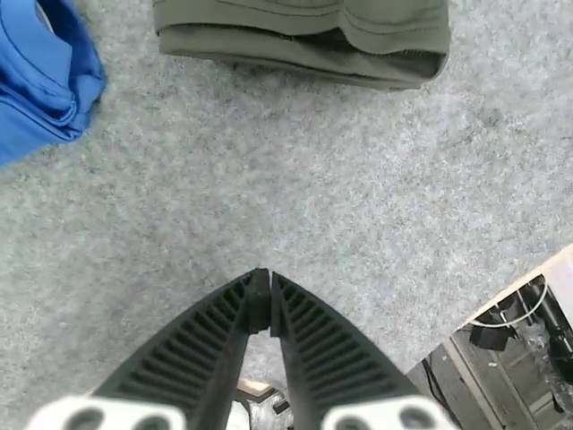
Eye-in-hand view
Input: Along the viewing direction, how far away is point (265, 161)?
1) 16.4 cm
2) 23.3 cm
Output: 2
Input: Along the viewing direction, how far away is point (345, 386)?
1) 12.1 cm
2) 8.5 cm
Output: 2
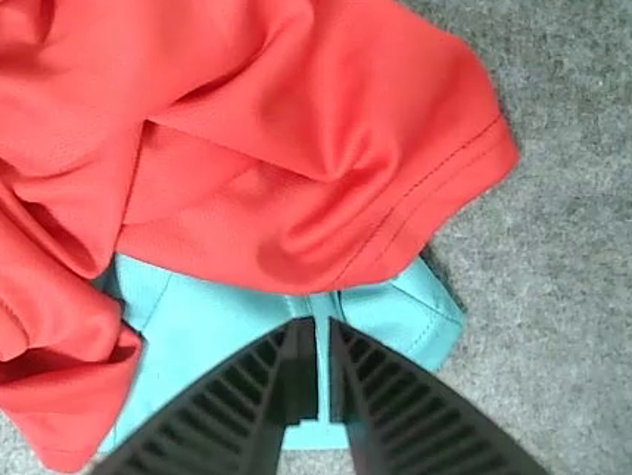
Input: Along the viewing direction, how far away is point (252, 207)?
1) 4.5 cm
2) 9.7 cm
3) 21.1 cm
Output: 3
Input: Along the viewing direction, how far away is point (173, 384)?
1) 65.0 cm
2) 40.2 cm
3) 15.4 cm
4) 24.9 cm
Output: 4
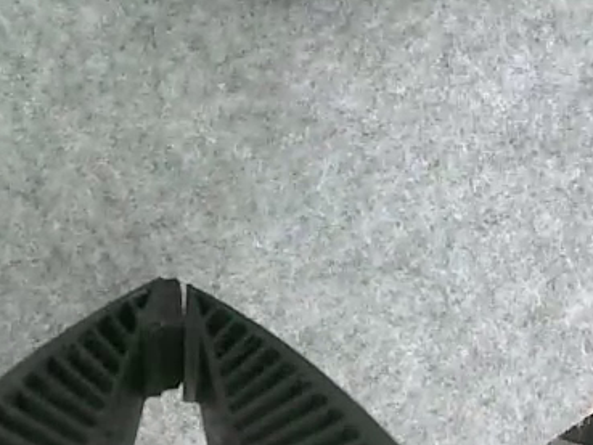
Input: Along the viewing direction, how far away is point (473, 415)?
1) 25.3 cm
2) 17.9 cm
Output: 1
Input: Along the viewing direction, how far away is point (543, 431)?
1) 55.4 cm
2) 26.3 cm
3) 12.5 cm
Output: 2
